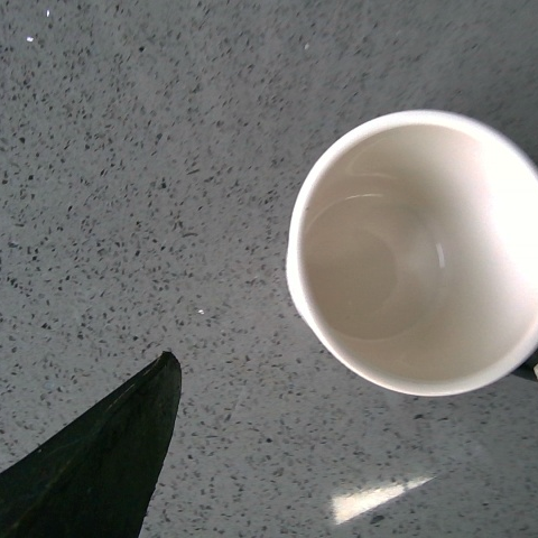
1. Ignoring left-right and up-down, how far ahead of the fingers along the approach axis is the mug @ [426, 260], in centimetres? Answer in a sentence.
The approach-axis offset between the TCP and the mug @ [426, 260] is 12.6 cm.
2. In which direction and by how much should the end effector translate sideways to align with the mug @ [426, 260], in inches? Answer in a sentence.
The horizontal offset in the image from the tool tip to the mug @ [426, 260] is 1.9 in to the right.
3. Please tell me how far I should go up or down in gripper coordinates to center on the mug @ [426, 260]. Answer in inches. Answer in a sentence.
The up/down move of the end effector in its own frame that lines it up with the mug @ [426, 260] is 1.5 in down.
